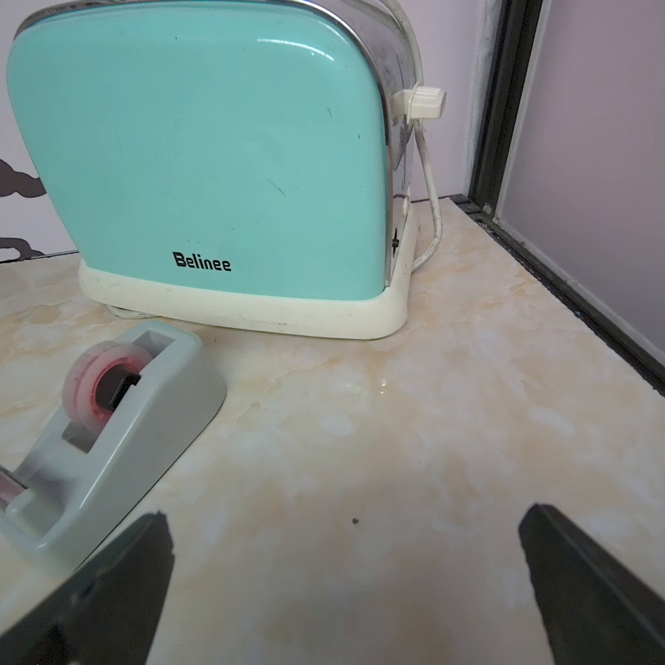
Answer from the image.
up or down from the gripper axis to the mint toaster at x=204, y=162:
up
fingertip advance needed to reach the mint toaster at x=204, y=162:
0.178 m
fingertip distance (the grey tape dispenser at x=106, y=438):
0.152 m
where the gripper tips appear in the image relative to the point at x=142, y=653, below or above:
above
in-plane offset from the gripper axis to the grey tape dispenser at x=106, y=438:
left 0.122 m, down 0.044 m
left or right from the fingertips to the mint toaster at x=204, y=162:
left
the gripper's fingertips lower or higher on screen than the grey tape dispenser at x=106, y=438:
lower
